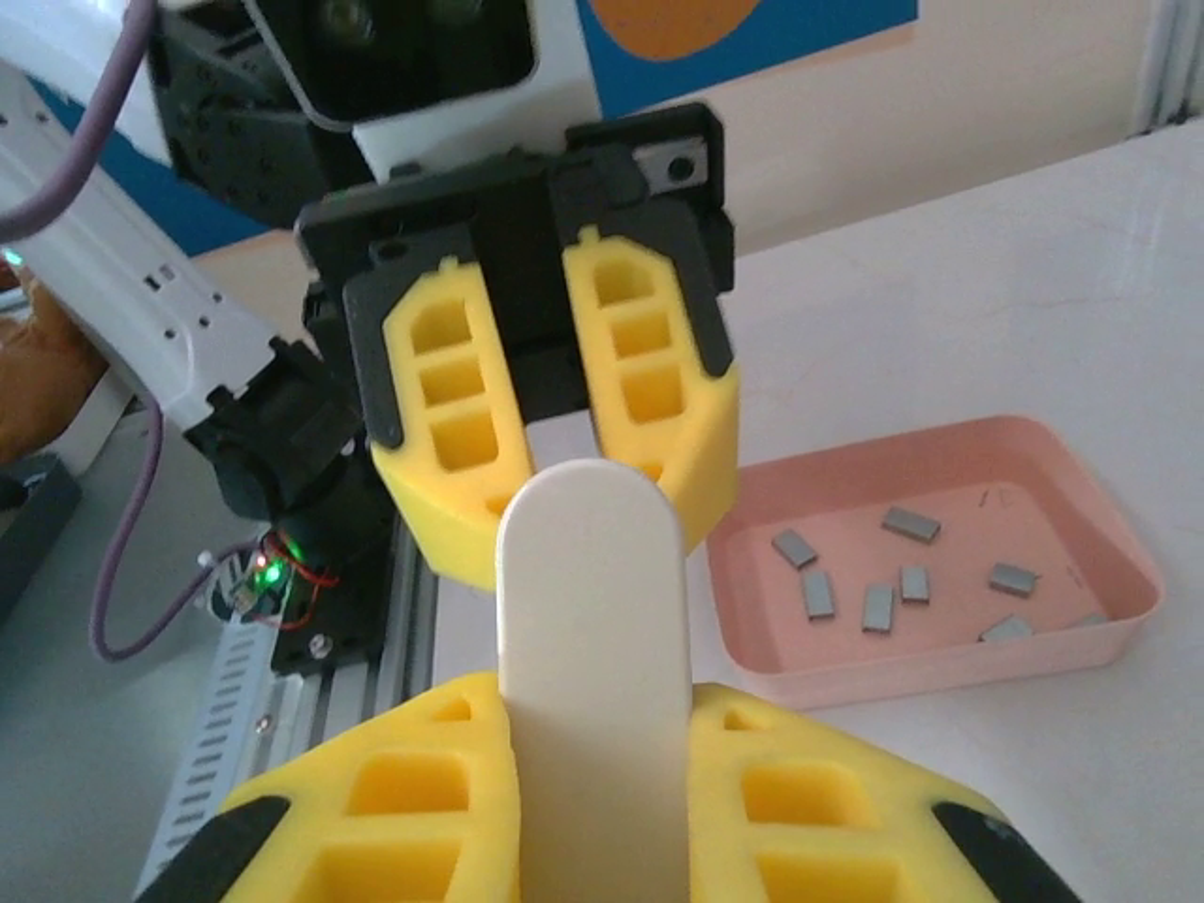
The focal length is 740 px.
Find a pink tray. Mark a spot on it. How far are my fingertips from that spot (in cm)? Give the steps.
Where the fingertips would meet: pixel (608, 715), depth ≈ 9.4 cm
Pink tray: pixel (1013, 499), depth ≈ 39.4 cm
Ahead = object depth - fingertip depth = 39.4 - 9.4 = 30.0 cm
Right of the fingertips ≈ 22.1 cm
Down from the fingertips ≈ -0.8 cm
Straight-line distance = sqrt(ahead^2 + right^2 + down^2) = sqrt(30.0^2 + 22.1^2 + (-0.8)^2) = 37.3 cm
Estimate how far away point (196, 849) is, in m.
0.056
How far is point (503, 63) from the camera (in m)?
0.129
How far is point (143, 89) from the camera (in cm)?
24.5
